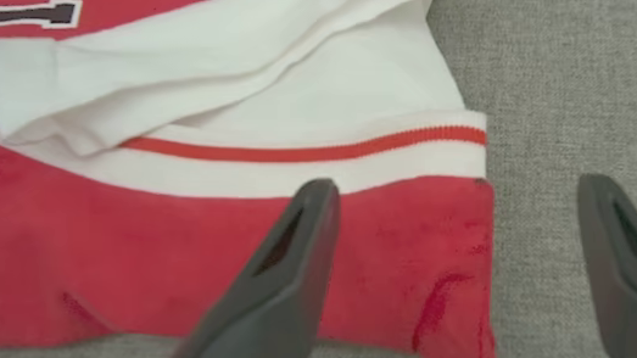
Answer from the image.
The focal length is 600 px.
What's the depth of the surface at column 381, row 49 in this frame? Approx. 156 mm.
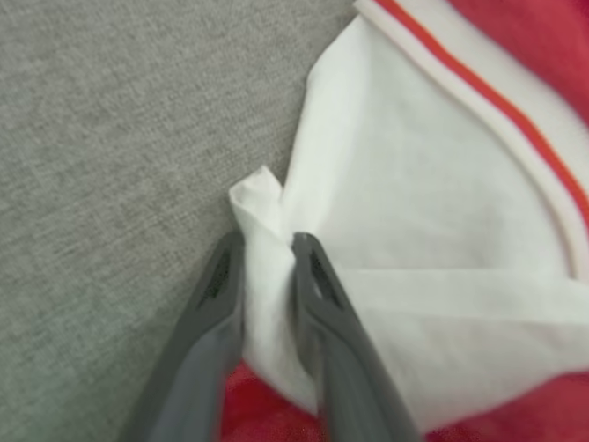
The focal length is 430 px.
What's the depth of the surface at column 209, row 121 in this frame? Approx. 101 mm.
